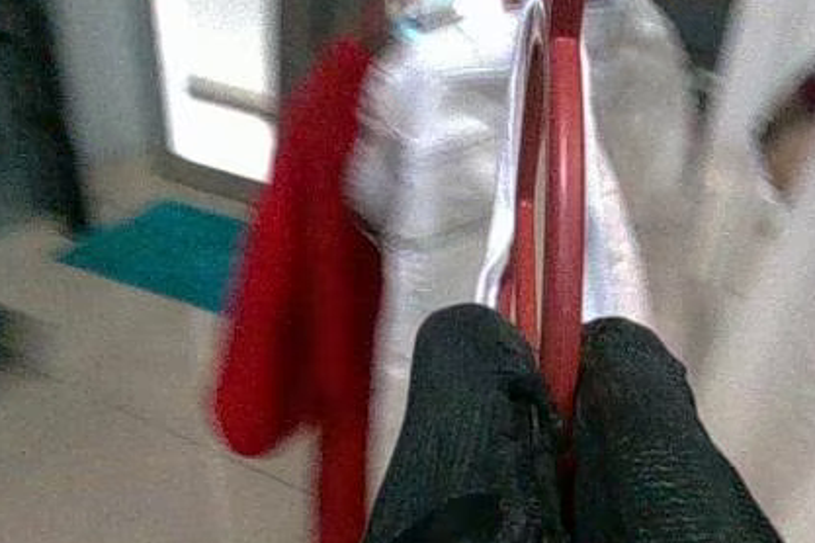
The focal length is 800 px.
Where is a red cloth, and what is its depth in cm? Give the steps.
Position in the image: (294, 368)
Opposite edges: (230, 327), (372, 337)
Size in the image = sqrt((372 - 230)^2 + (337 - 327)^2) = 142 px
Physical size ≈ 9.4 cm
Distance = focal length * physical size / size in the image = 800 * 9.4 / 142 = 53.0 cm
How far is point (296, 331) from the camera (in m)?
0.530
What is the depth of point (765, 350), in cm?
67.5
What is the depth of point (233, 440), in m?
0.549
